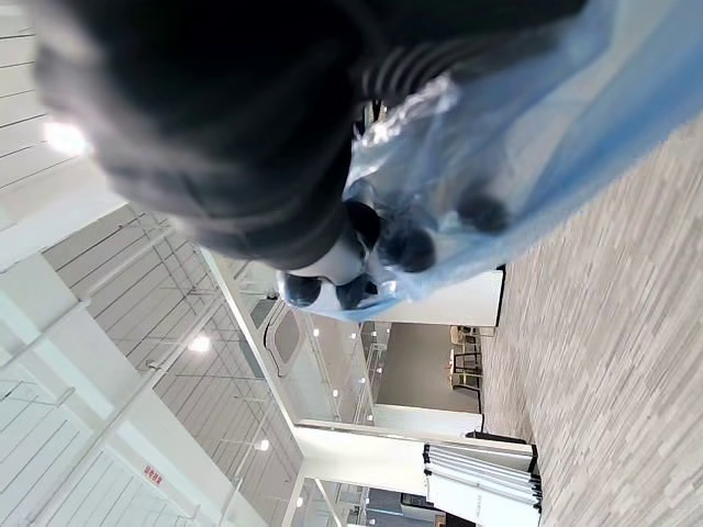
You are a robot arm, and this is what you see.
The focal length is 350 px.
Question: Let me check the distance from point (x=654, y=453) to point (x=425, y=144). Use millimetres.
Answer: about 1681 millimetres

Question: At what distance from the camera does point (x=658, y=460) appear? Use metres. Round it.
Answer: about 1.17 metres

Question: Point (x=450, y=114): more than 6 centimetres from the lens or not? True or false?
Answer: true

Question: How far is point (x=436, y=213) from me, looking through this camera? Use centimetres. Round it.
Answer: about 10 centimetres

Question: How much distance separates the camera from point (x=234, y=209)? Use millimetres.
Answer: about 53 millimetres

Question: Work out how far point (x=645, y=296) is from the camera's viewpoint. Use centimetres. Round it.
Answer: about 129 centimetres

